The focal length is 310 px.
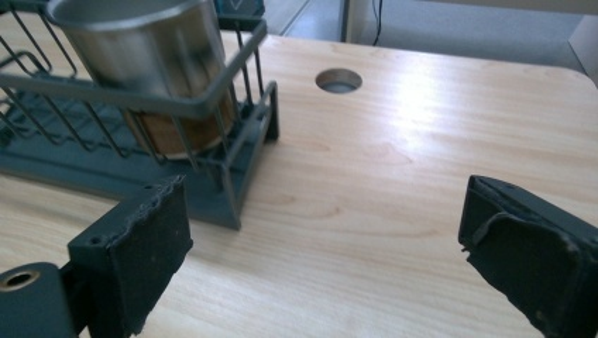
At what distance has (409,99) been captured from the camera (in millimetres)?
301

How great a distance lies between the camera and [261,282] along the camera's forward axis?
0.185 meters

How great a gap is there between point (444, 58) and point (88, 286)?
39.0cm

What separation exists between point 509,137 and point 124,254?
11.68 inches

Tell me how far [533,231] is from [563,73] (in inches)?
14.25

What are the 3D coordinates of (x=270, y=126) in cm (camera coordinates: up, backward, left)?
(3.5, -25.5, 2.3)

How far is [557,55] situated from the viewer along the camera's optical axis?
1643 mm

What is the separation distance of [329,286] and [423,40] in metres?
1.937

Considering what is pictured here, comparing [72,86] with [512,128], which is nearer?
[72,86]

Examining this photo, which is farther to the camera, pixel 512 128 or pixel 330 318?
pixel 512 128

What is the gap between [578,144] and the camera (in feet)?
0.826

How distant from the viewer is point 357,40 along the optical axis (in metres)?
1.736

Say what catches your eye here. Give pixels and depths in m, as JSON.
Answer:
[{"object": "cup", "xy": [141, 42], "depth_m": 0.130}]

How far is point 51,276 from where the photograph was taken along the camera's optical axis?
5.5cm

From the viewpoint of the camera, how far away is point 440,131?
268 mm

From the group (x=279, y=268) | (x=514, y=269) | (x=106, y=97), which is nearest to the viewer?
(x=514, y=269)

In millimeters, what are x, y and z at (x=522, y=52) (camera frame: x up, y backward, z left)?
(639, -1673, -1233)

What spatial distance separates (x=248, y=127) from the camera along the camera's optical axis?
191mm
